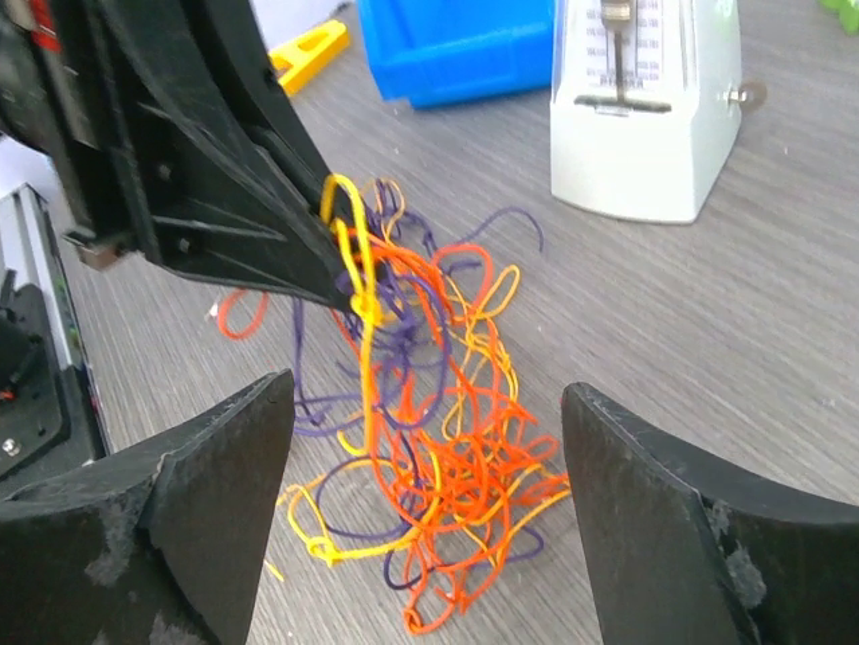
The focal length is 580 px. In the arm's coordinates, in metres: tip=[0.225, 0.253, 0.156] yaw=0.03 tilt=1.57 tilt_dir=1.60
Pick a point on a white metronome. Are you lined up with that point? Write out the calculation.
White metronome: at (652, 97)
Going straight down, the gripper lands at: (528, 560)
Error right in the picture ~ 0.101 m
Error up in the picture ~ 0.203 m
Picture right, in the arm's axes = (cos(yaw), sin(yaw)) = (cos(0.03), sin(0.03)) = (1.000, 0.030)
Picture up, in the arm's axes = (-sin(yaw), cos(yaw)) = (-0.030, 1.000)
Move = error right * picture right + error up * picture up = 0.101 * (1.000, 0.030) + 0.203 * (-0.030, 1.000) = (0.095, 0.206) m
Goal = tip + move = (0.225, 0.253) + (0.095, 0.206) = (0.320, 0.459) m
Length of the move = sqrt(0.095**2 + 0.206**2) = 0.227 m
Lined up (within 0.02 m)? 0.227 >= 0.02, so no
